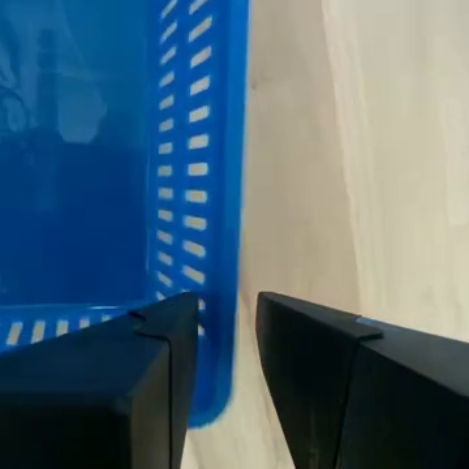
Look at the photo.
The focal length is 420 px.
[request] distance left right from fingers to the blue basket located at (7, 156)? Report lengths in cm. No need to be exact. Just the number. Use signs: + is right.
[reply] -7
[request] Would the blue basket remain out ahead of the end effector after it moves 3 centimeters forward? Reply YES or NO.
[reply] YES
